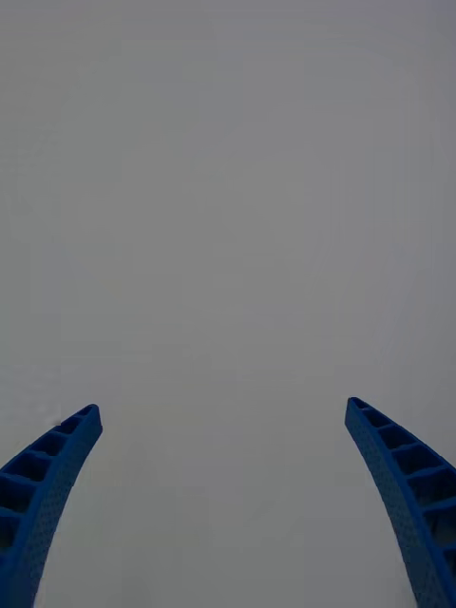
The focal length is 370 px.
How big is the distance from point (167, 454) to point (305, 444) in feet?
0.355

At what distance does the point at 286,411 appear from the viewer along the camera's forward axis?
0.950 feet

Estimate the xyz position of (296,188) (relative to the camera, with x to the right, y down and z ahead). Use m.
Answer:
(0.059, -0.098, 0.311)

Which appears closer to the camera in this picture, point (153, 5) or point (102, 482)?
point (102, 482)

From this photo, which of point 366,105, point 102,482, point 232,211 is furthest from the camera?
point 366,105

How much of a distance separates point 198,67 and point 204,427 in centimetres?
28.7

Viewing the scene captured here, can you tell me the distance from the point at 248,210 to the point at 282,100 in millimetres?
104

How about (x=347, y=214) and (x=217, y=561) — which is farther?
(x=347, y=214)

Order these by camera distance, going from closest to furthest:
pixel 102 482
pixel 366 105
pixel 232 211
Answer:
pixel 102 482, pixel 232 211, pixel 366 105

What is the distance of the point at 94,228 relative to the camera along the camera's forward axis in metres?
0.278

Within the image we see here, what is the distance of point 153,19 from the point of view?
304 millimetres

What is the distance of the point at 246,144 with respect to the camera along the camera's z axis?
0.994 feet

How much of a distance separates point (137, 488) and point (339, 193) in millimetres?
283

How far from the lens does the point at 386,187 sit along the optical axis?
32.8 centimetres

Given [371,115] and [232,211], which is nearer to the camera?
[232,211]

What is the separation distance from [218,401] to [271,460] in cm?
6.3

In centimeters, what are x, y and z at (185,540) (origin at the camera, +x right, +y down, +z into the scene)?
(-2.9, 16.4, 26.0)

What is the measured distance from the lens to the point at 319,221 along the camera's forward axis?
0.314 metres

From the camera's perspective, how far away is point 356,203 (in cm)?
32.3

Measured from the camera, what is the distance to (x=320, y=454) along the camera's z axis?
0.971 feet

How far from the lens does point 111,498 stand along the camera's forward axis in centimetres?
25.6

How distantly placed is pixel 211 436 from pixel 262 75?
0.967 feet

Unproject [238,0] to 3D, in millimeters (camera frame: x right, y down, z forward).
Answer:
(10, -262, 317)
